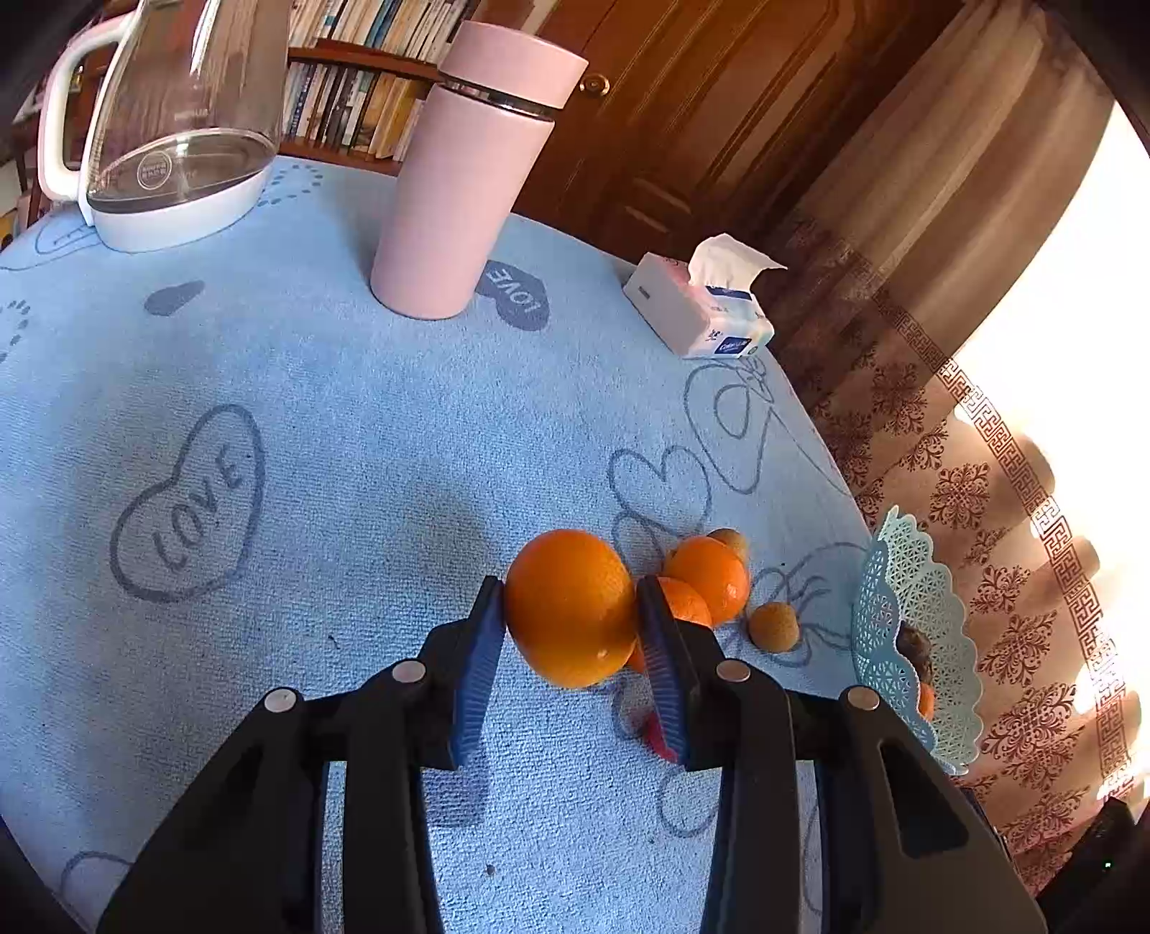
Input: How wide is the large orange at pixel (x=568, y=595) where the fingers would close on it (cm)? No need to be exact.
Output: I'd estimate 3 centimeters.
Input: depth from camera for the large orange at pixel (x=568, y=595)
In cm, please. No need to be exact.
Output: 10 centimeters or so.
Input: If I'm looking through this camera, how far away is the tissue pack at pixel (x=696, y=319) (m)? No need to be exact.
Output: Looks like 0.32 meters.
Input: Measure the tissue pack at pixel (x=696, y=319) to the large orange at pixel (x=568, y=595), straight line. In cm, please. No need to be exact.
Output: Close to 28 centimeters.
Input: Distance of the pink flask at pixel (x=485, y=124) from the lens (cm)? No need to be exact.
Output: 14 centimeters, roughly.
